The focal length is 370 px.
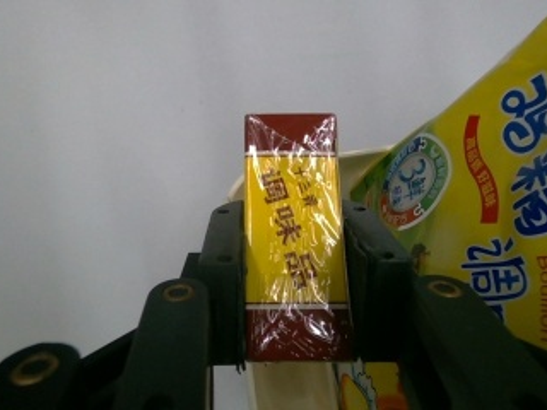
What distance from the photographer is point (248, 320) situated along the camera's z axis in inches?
3.32

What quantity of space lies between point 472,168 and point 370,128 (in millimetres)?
134

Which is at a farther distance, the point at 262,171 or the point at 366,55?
the point at 366,55

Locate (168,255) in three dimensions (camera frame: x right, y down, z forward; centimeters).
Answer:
(-6.5, 3.1, 22.5)

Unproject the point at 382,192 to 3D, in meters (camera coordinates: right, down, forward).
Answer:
(0.051, -0.006, 0.177)

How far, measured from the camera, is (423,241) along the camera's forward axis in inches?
5.46

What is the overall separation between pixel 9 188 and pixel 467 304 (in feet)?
0.808

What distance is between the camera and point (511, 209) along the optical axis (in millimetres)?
109

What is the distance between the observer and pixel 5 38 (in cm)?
22.7

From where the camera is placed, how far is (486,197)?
0.396 feet

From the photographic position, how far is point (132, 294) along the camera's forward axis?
0.219m

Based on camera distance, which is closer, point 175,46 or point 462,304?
point 462,304

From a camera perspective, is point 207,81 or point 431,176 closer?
point 431,176

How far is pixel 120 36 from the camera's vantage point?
0.238 m

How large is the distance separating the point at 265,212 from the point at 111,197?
16.4 cm

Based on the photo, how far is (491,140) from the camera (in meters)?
0.123

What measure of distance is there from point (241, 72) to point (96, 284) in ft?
0.536

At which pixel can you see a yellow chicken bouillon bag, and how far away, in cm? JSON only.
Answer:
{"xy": [517, 187], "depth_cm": 10.9}
